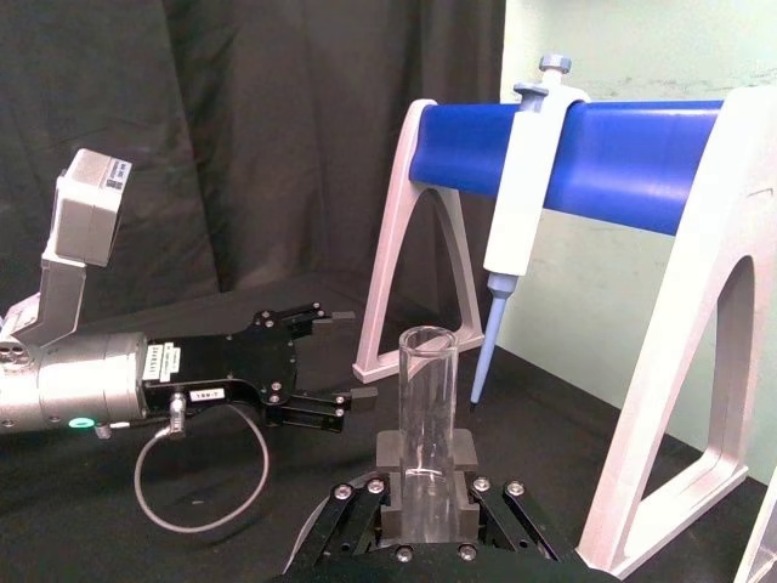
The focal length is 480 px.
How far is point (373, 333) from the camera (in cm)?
49.7
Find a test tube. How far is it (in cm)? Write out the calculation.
Location: (419, 527)
Endpoints: (401, 434), (452, 434)
Span in the image = 452 - 401 = 51 px
Actual span ~ 1.5 cm
Distance from the camera = focal length * actual span / span in the image = 480 * 1.5 / 51 = 14.1 cm
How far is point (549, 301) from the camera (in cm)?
86.2
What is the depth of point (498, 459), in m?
0.400
